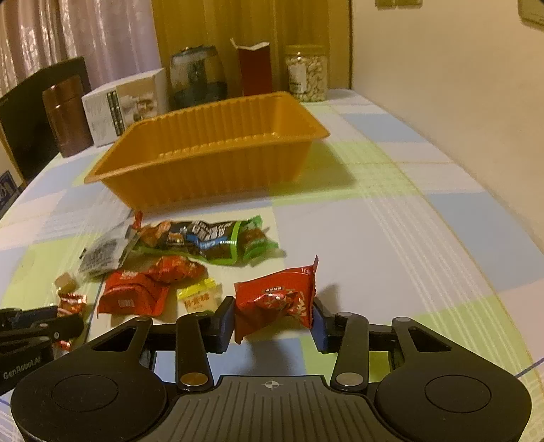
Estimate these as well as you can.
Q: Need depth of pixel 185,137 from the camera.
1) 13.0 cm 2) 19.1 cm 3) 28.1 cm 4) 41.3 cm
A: 4) 41.3 cm
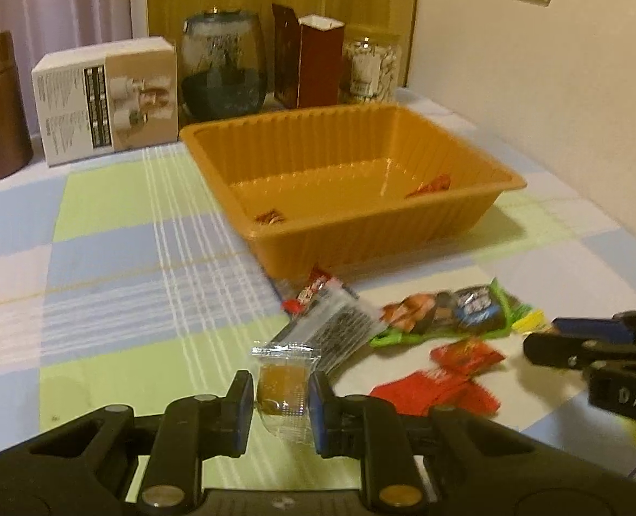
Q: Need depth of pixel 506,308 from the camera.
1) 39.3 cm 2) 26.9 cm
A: 2) 26.9 cm
